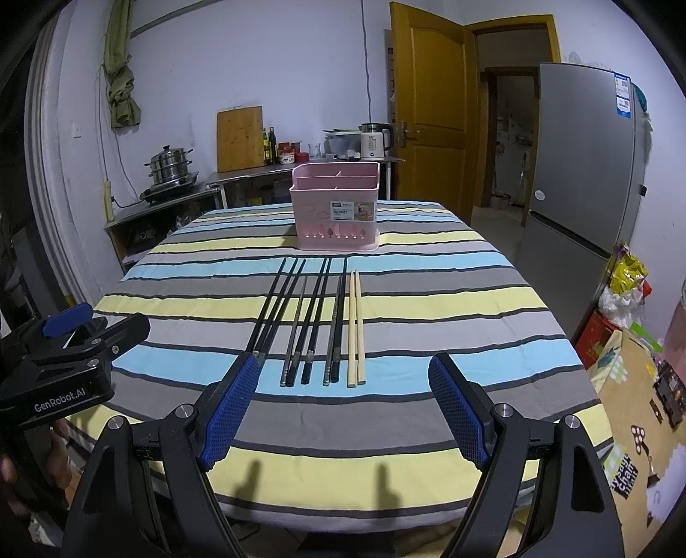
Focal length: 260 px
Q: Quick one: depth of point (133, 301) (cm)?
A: Roughly 34.6 cm
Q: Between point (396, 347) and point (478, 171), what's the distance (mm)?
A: Roughly 3424 mm
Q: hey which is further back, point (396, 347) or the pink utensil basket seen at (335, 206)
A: The pink utensil basket seen at (335, 206)
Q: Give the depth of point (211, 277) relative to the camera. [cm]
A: Roughly 39.2 cm
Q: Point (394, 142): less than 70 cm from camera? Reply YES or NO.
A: NO
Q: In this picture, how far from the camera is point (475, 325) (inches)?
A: Roughly 10.9 in
